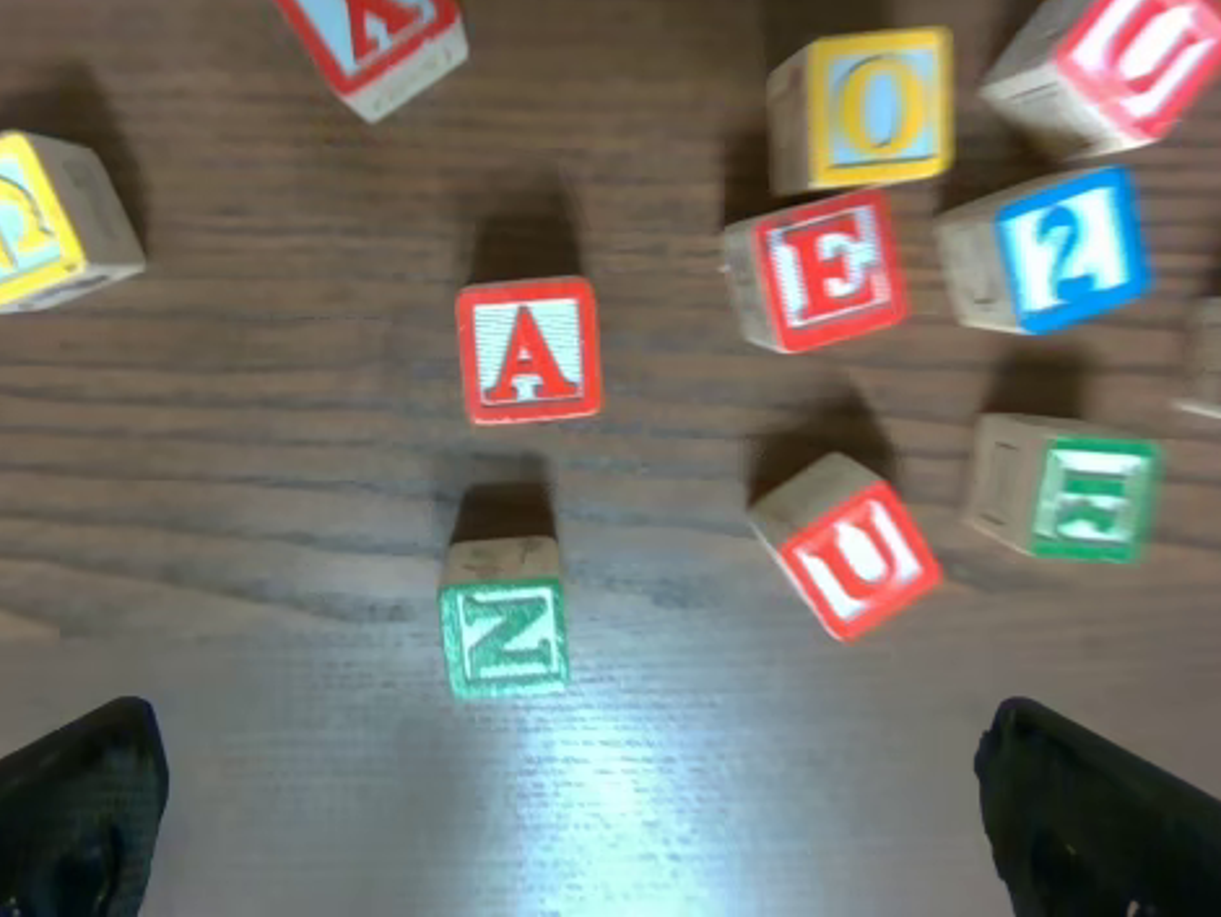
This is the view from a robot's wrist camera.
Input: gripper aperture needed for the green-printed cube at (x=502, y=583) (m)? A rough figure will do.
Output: 0.03 m
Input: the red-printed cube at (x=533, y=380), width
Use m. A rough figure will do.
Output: 0.03 m
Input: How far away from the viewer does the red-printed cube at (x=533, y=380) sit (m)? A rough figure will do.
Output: 0.19 m
